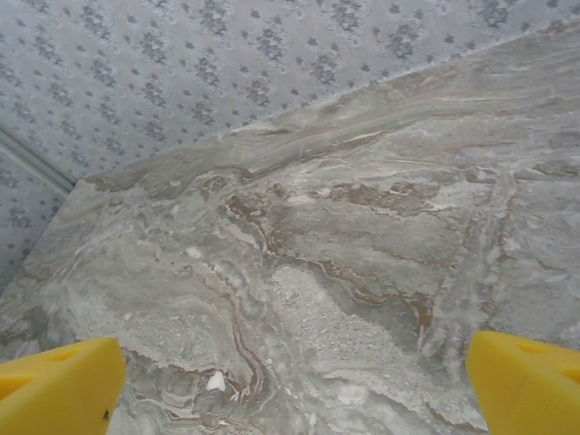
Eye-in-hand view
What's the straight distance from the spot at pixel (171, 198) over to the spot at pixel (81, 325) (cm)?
about 22.1 centimetres
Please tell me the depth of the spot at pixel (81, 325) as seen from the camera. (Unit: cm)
about 47.5 centimetres
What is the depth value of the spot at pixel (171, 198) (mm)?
about 567 millimetres
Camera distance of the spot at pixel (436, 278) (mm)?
about 300 millimetres
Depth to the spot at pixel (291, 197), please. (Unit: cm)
about 44.3 centimetres
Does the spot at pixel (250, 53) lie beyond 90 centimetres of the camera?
no
